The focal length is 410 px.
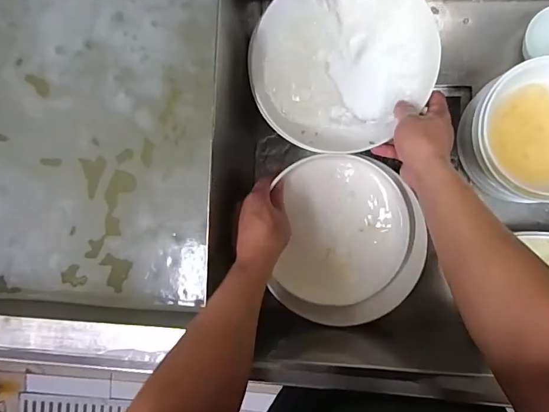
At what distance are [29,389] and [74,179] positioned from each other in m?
1.32

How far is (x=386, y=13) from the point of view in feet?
1.81

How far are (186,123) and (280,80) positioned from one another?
150mm

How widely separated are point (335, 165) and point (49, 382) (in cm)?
154.0

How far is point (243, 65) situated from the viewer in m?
0.62

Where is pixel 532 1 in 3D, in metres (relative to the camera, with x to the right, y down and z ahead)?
(0.427, -0.338, 0.629)

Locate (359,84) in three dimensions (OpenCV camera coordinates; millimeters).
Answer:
(125, -176, 582)

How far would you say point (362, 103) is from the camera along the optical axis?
579mm

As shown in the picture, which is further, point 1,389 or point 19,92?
point 1,389

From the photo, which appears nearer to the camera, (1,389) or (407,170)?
(407,170)

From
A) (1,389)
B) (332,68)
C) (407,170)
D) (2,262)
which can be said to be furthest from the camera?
(1,389)

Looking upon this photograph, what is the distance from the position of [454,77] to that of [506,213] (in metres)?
0.24

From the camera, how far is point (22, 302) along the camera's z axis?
0.67 metres

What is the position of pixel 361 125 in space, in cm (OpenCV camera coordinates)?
(12.4, -11.4, 57.1)

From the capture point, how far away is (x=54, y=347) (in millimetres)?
567

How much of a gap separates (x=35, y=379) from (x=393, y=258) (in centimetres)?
154.2

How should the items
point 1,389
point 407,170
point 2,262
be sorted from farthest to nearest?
point 1,389 → point 2,262 → point 407,170

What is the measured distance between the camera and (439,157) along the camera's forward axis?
0.47 m

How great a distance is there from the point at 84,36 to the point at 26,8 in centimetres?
9.7

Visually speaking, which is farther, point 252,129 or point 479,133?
point 252,129

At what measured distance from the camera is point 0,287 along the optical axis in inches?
25.93

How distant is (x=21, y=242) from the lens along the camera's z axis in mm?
655

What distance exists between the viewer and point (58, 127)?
0.65 m
